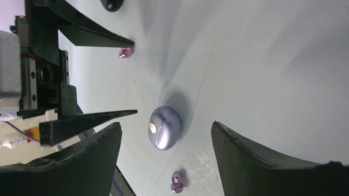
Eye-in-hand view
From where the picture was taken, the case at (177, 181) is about 11.1 inches away.
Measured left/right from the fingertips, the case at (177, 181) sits 0.6 inches to the right.
